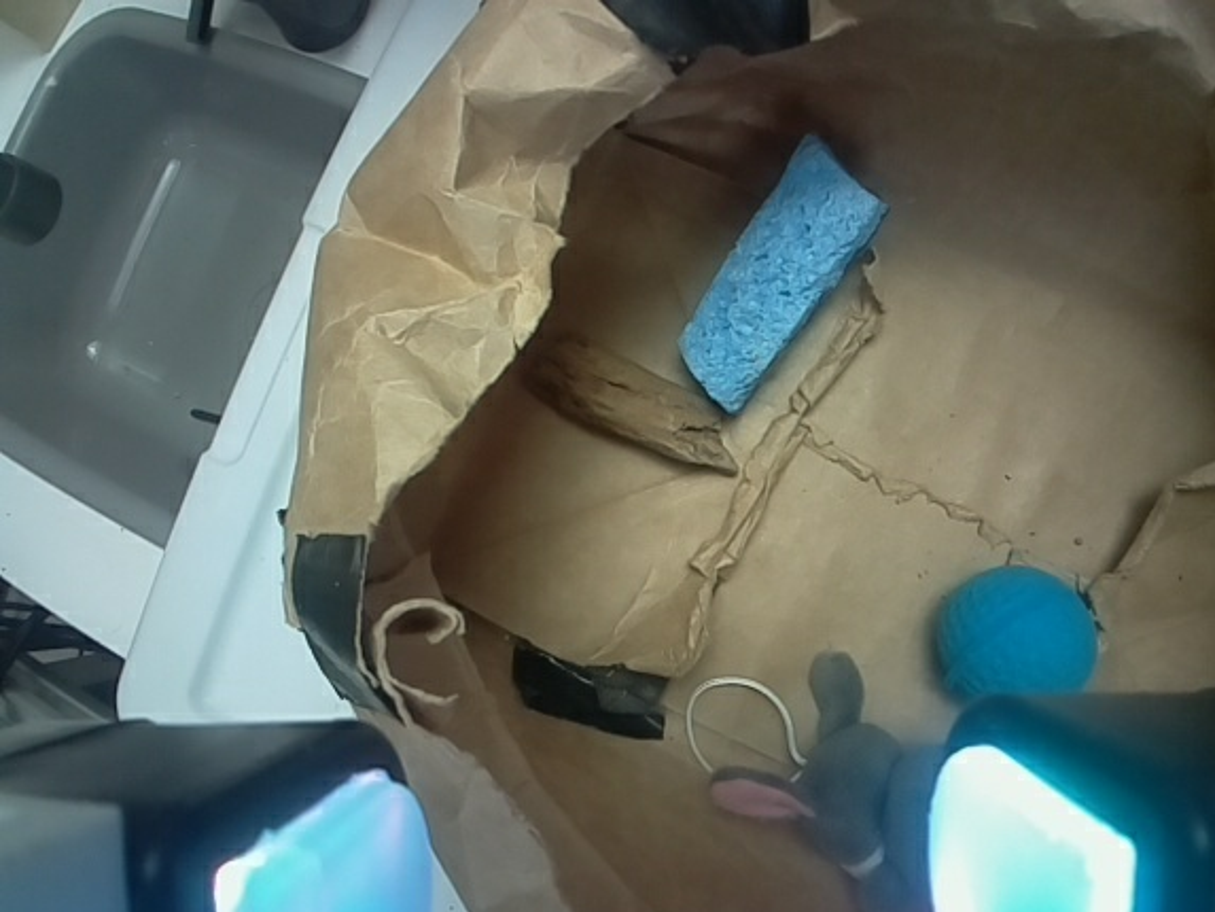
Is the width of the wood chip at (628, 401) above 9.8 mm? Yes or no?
yes
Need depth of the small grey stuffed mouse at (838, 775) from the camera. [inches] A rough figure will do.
7 in
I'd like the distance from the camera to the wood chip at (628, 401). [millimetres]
200 mm
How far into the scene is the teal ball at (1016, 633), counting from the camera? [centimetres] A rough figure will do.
18 cm
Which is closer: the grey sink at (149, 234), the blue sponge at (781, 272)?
the blue sponge
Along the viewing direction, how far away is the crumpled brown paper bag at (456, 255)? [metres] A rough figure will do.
0.12 m
